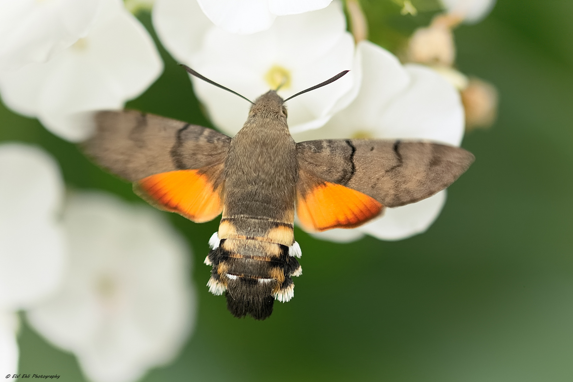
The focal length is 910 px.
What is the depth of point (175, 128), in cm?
11.3
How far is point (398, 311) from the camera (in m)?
0.154
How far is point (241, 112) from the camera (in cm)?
12.2
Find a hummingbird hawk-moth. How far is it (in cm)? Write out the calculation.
Location: (266, 186)
Edge pixels: (86, 151), (447, 186)
Apparent size = √((447 - 86)² + (186 - 151)²) = 363 px
Actual size ≈ 4.4 cm
Depth = focal length × actual size / apparent size = 910 × 4.4 / 363 = 11.0 cm
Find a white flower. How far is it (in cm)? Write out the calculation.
Location: (397, 119)
Edge pixels: (390, 239), (399, 62)
Apparent size = √((399 - 390)² + (239 - 62)²) = 177 px
Actual size ≈ 2.4 cm
Depth = focal length × actual size / apparent size = 910 × 2.4 / 177 = 12.3 cm
